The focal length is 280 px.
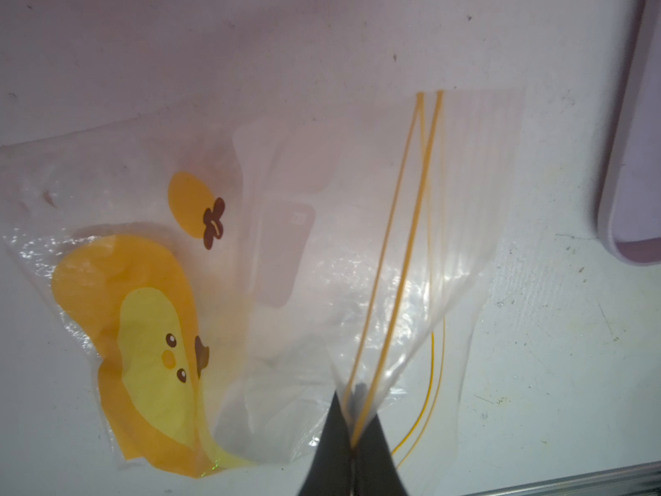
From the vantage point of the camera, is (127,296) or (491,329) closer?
(127,296)

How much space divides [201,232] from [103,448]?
0.181 meters

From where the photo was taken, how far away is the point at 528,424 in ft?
0.746

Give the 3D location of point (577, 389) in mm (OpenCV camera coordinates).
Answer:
(202, 108, 214)

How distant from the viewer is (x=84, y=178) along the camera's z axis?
0.139 metres

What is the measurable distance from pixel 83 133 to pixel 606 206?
27.4 centimetres

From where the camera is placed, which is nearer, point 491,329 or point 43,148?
point 43,148

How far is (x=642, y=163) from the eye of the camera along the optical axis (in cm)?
14.5

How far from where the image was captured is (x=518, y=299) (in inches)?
7.01

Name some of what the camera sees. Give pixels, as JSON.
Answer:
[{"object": "clear resealable bag", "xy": [294, 258]}]

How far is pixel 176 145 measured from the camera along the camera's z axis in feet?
0.441

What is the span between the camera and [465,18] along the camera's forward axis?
0.390ft

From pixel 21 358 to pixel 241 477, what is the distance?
0.167 metres

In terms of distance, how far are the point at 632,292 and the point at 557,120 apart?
0.137m

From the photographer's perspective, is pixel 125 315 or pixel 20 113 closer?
pixel 20 113

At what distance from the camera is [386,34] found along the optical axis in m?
0.121

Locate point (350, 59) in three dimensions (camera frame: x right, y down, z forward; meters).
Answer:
(0.010, -0.080, 0.124)

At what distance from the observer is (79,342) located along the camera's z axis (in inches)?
6.85
